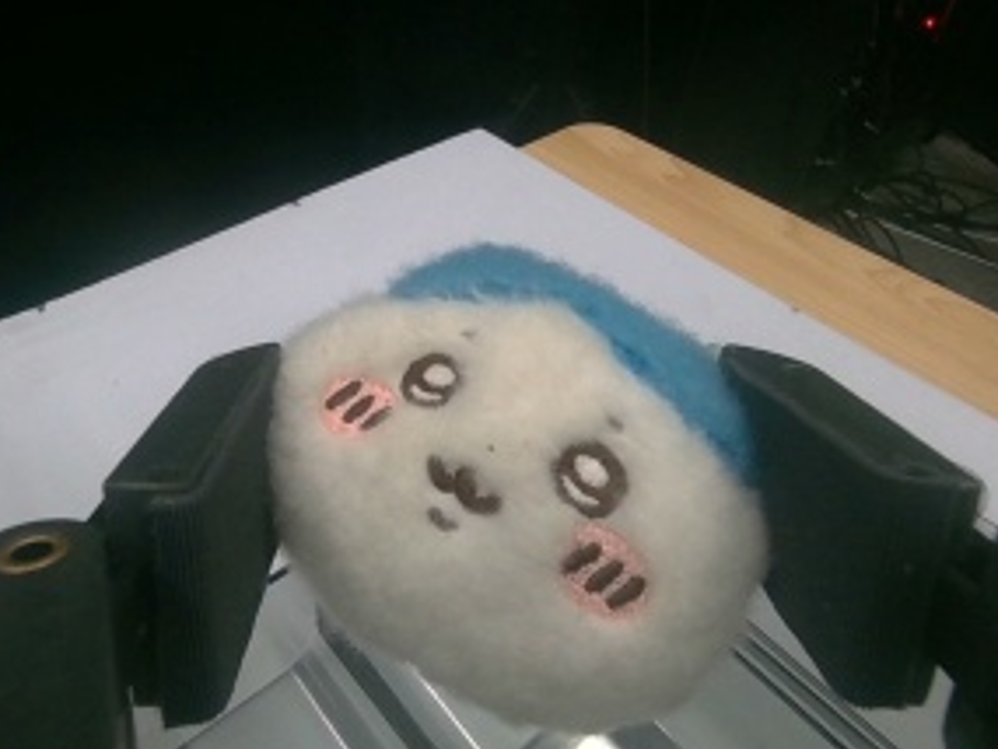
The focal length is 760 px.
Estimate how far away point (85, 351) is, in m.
0.302
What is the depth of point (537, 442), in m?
0.073
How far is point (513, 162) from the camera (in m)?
0.421
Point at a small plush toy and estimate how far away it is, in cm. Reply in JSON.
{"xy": [523, 533], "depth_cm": 7.1}
